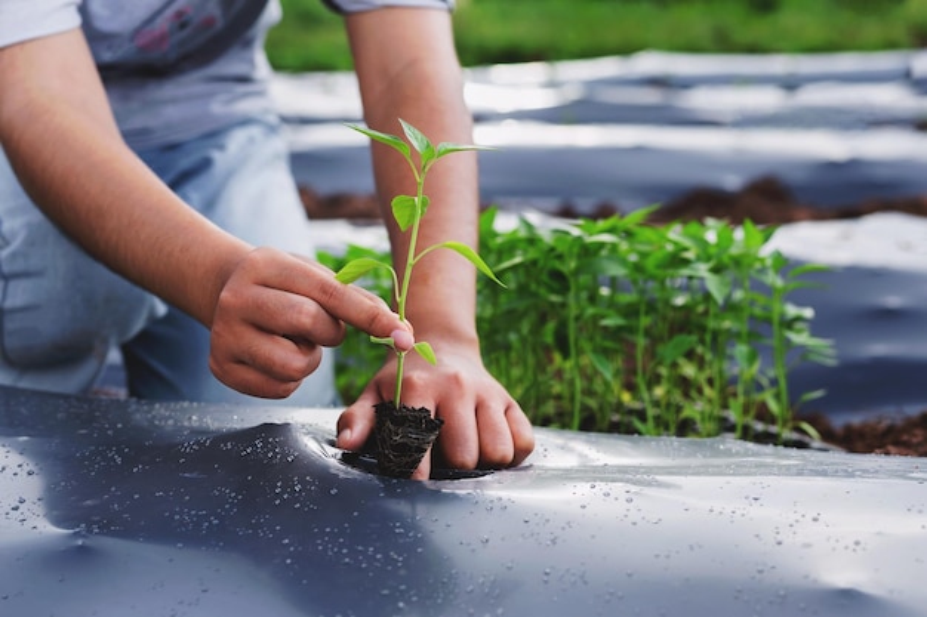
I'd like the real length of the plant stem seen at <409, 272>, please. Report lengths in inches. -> 4.7 inches.
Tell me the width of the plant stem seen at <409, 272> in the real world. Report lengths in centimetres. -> 0.3 centimetres.
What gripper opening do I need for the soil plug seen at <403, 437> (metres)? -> 0.030 metres.
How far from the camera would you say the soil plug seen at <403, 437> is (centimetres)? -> 100.8 centimetres.
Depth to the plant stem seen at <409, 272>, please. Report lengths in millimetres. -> 1021 millimetres.
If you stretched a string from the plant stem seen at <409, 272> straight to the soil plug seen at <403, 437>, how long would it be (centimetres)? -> 8.6 centimetres.
